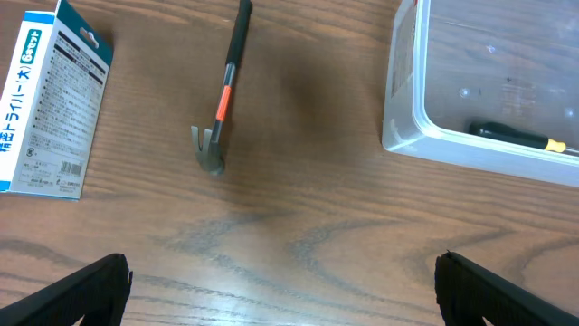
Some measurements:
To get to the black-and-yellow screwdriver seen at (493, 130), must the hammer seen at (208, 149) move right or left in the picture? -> right
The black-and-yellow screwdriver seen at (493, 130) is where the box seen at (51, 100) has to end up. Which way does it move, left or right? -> right
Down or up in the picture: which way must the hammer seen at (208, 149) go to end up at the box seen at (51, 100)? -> up
